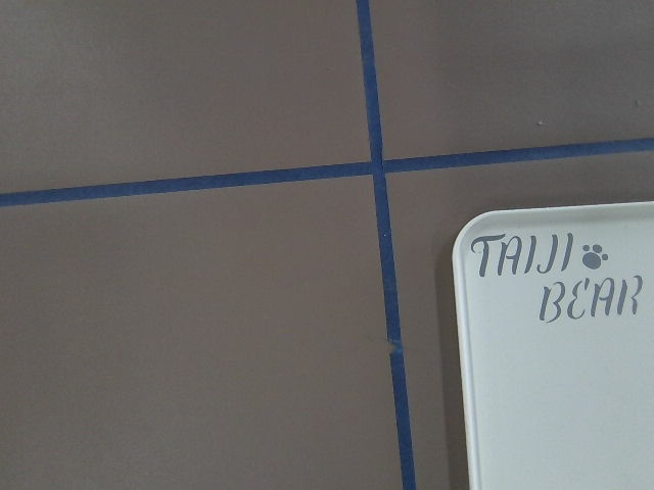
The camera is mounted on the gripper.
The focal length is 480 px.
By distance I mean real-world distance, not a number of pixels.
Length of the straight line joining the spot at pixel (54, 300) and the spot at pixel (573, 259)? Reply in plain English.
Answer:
Estimated: 39.3 cm.
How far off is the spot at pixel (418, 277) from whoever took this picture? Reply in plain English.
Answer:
About 36.0 cm.
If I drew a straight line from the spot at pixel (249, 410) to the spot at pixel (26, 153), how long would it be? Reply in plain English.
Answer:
approx 25.8 cm
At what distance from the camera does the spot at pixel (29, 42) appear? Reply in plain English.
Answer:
36.3 cm from the camera.
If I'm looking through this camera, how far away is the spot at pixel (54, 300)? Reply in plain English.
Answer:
Close to 35.6 cm.
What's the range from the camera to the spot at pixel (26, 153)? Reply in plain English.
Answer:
Around 36.0 cm.
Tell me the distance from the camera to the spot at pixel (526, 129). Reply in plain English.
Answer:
About 36.6 cm.
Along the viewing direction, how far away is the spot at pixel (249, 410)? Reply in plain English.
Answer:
Around 35.5 cm.
